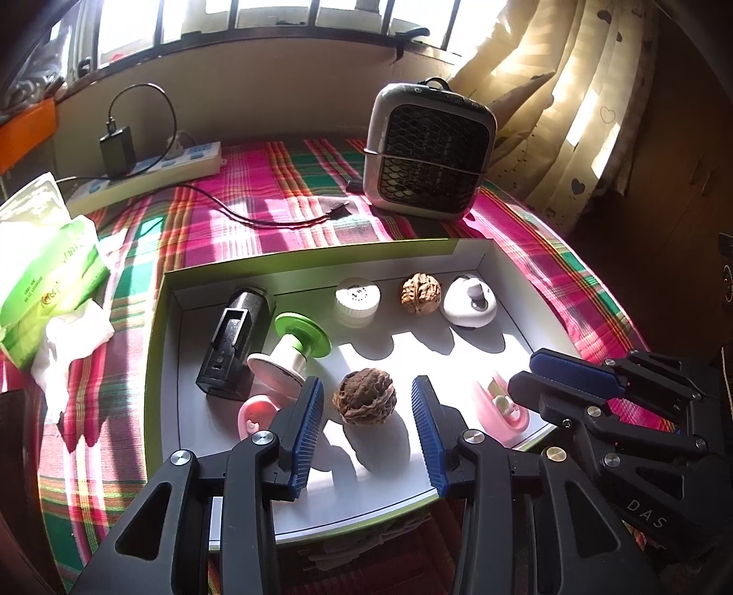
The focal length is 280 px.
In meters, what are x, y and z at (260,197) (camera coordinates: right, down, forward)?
(-0.110, -0.119, 0.263)

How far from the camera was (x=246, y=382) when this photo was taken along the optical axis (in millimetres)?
129

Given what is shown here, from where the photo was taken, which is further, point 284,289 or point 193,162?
point 193,162

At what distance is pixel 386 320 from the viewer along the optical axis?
0.597 ft

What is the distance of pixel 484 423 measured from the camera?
0.454 ft

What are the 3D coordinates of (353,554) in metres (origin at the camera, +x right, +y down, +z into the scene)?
(-0.005, 0.106, 0.089)

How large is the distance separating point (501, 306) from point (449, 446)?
164mm

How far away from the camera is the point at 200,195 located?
0.254 meters

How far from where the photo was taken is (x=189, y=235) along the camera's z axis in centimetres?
20.9

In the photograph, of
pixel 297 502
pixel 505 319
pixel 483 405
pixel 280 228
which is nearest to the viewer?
pixel 297 502

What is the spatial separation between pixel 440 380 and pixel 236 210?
0.233 metres

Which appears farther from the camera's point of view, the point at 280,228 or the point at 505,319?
the point at 280,228

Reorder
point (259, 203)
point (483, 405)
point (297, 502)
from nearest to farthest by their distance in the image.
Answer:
point (297, 502), point (483, 405), point (259, 203)

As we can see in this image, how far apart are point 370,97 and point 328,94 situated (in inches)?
3.22

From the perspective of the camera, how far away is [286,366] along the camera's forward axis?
4.59 inches

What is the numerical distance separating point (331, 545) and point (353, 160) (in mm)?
421

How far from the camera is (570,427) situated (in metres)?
0.092

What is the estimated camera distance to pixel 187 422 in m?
0.118

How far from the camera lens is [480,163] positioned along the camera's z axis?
221 millimetres

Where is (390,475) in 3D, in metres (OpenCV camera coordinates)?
(0.012, 0.080, 0.121)

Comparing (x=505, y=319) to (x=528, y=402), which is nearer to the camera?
(x=528, y=402)

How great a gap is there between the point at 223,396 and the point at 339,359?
0.068 metres

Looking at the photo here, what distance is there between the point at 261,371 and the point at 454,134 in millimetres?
237
